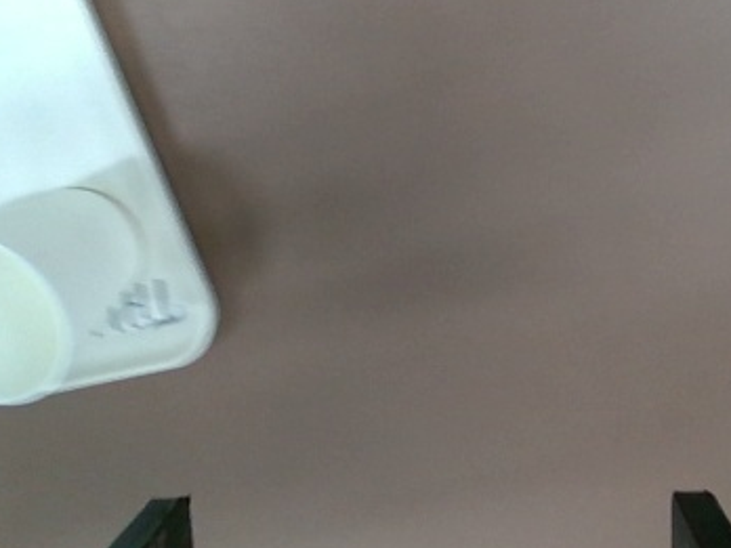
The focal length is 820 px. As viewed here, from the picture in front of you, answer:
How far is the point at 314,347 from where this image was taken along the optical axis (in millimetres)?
409

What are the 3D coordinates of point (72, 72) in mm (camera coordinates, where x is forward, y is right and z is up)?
(372, -127, 89)

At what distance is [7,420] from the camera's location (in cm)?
47.2

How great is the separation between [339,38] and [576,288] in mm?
152

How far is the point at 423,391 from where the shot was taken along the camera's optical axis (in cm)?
40.5

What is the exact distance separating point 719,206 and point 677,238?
0.90 inches

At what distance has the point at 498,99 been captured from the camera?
0.337 m

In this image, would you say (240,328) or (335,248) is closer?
(335,248)

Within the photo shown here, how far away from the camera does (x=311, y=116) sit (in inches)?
14.17

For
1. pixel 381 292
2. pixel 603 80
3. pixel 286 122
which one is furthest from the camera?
pixel 381 292

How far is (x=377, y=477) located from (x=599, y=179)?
0.644ft

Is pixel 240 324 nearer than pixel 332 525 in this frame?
Yes

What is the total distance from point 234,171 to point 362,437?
14.9 centimetres

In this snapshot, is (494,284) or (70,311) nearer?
(70,311)

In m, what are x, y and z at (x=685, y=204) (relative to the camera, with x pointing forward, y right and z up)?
(0.335, 0.138, 0.030)

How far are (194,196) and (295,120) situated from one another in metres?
0.063

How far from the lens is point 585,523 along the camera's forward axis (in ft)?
1.364

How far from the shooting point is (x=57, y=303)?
0.334 m

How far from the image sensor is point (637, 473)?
39.6cm

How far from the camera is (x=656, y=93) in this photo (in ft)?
1.047

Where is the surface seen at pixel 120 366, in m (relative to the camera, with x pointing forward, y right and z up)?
(0.434, -0.121, -0.045)

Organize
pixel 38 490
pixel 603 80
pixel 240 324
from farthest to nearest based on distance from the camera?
pixel 38 490 > pixel 240 324 > pixel 603 80

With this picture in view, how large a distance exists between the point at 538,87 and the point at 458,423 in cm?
17.2
